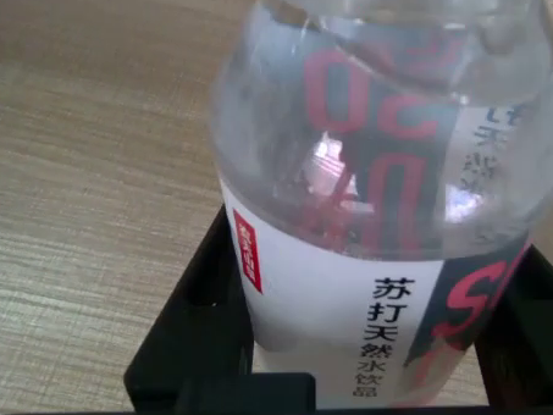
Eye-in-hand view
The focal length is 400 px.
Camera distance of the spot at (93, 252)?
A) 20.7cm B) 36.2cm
A)
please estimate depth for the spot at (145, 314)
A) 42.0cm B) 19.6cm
B)
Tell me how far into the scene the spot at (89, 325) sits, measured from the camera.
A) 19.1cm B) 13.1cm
A)
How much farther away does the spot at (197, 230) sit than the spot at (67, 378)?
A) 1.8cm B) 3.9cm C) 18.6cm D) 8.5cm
B)
